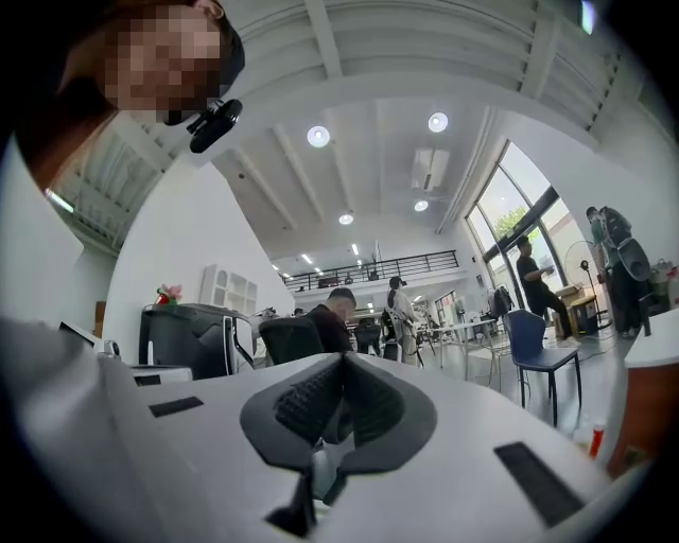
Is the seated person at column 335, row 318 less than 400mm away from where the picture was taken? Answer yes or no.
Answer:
no
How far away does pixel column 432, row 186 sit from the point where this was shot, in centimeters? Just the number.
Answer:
502.4
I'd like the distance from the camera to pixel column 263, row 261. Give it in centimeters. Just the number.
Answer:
378.7
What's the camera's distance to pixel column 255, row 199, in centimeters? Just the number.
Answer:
558.9
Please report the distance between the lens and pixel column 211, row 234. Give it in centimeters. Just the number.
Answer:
225.0
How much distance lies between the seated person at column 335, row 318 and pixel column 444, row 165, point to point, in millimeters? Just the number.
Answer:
6123
